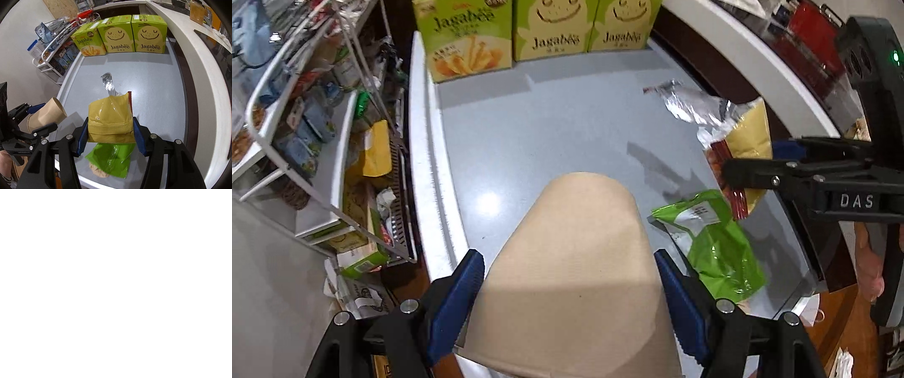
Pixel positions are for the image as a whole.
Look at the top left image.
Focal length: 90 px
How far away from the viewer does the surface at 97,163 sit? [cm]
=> 13.7 centimeters
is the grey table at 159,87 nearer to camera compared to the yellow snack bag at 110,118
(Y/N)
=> N
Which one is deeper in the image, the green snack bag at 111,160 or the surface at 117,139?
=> The green snack bag at 111,160
